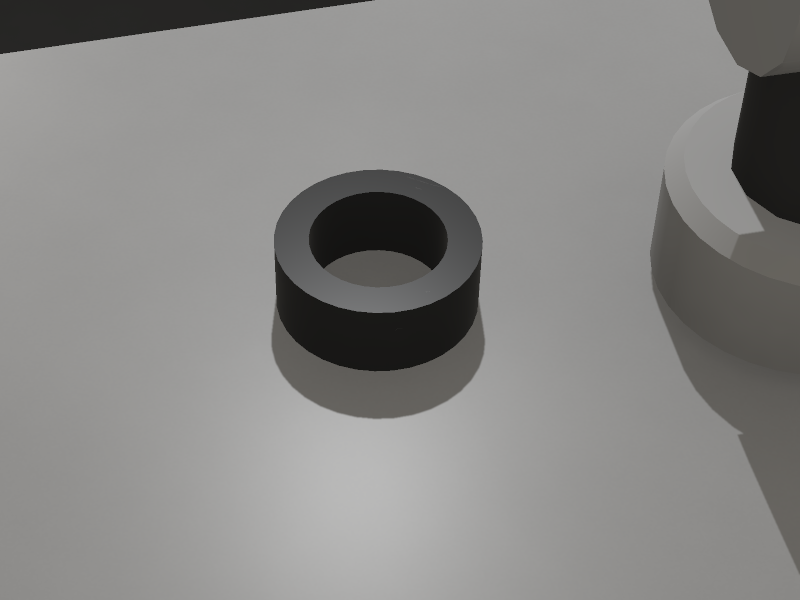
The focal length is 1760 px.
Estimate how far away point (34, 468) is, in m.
0.378
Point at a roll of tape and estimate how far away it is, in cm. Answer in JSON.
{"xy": [377, 313], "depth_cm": 38.6}
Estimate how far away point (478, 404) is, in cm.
39.3
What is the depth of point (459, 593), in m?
0.357
